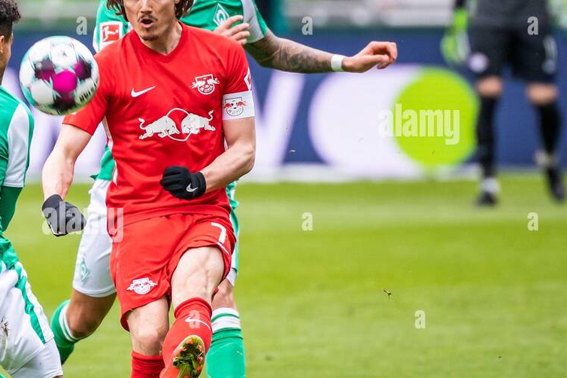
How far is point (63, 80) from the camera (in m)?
5.461
